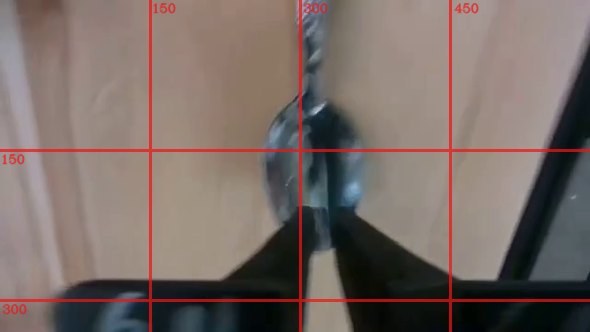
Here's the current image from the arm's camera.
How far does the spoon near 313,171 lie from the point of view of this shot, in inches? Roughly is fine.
5 inches
